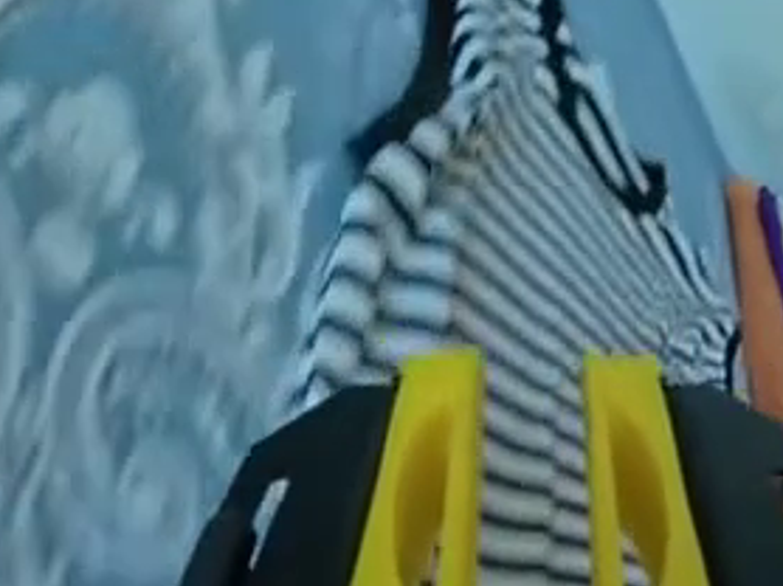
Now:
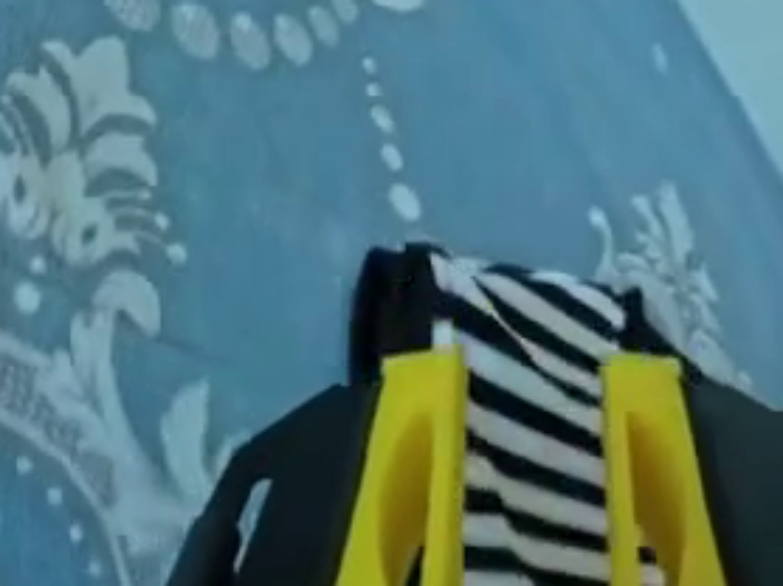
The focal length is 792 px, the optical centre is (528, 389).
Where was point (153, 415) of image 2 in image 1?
[231, 51]
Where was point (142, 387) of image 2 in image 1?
[226, 32]
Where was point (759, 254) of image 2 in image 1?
[669, 142]
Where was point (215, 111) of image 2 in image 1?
out of view
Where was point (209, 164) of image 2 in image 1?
out of view
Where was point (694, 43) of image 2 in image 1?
out of view
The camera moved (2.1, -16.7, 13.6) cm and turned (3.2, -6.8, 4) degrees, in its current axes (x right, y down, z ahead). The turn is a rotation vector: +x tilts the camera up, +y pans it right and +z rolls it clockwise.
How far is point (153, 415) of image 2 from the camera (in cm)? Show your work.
In image 1: (231, 51)
Lens distortion: too large to triangulate
Depth ≈ 29.7 cm
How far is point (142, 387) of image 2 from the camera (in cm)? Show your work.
In image 1: (226, 32)
Lens distortion: too large to triangulate
Depth ≈ 29.6 cm
